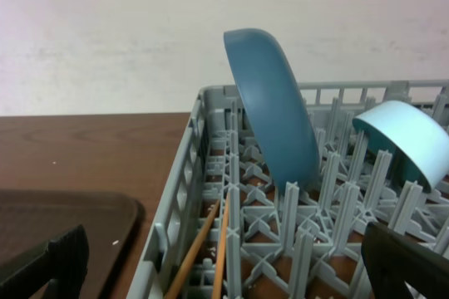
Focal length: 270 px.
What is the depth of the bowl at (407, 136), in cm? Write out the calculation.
Physical size ≈ 10.1 cm
Edge pixels: (380, 104), (437, 182)
Apparent size = √((437 - 380)² + (182 - 104)²) = 97 px
Distance = focal length · physical size / apparent size = 270 · 10.1 / 97 = 28.1 cm
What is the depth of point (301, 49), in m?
0.520
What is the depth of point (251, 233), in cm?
29.2
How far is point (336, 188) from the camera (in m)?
0.337
